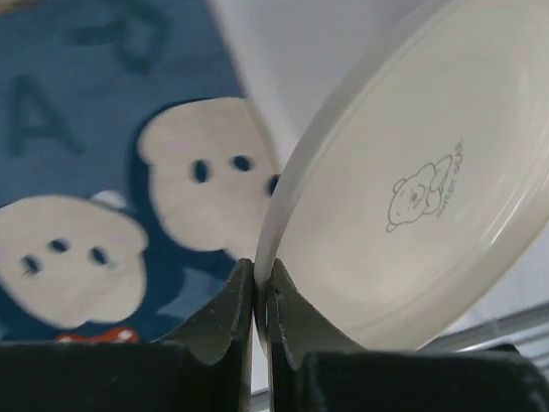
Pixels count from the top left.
1. If I'm looking through this camera, how far away is the plate at pixel (432, 196), in m? No need to be exact. Reply in plain English.
The plate at pixel (432, 196) sits about 0.18 m away.
2. Distance to the point at (256, 228) exceeds distance to the point at (489, 123) by how much, in m? No need to be exact. Reply in plain English.
I'd say 0.14 m.
3. Length of the straight line joining the point at (489, 123) and the plate at pixel (432, 196), in m? No need to be exact. Reply in plain English.
0.04 m
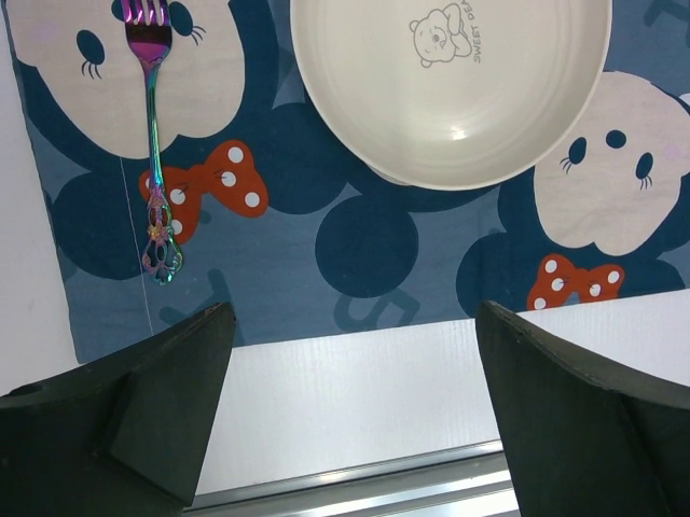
4. If I'm looking through this camera, how far away is the iridescent fork at pixel (154, 162), in m? No need to be exact. Reply in plain English.
The iridescent fork at pixel (154, 162) sits about 0.26 m away.
5. Length of the straight line joining the point at (259, 447) and the iridescent fork at pixel (154, 162), in m? No need to be exact. Reply in plain English.
0.22 m
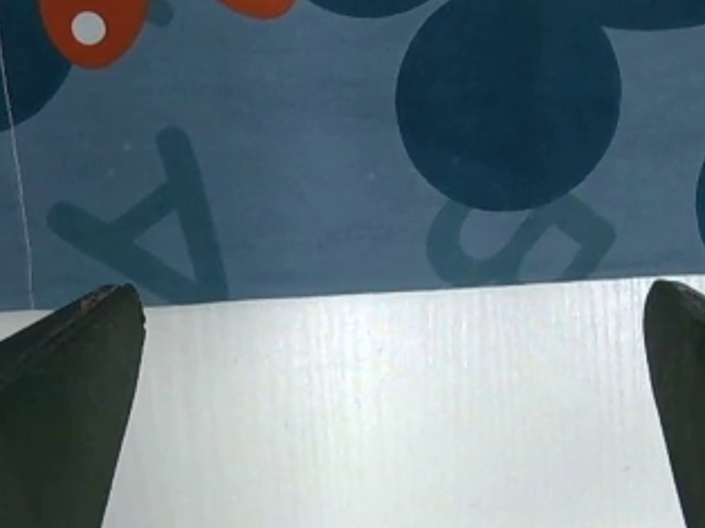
6. If I'm looking through this camera, how far away is the point at (171, 434), in m? No need to be exact. Reply in plain English.
The point at (171, 434) sits about 0.30 m away.
7. Length of the straight line joining the point at (398, 275) and the point at (376, 437), in m? No need to be exact. Reply in plain English.
0.06 m
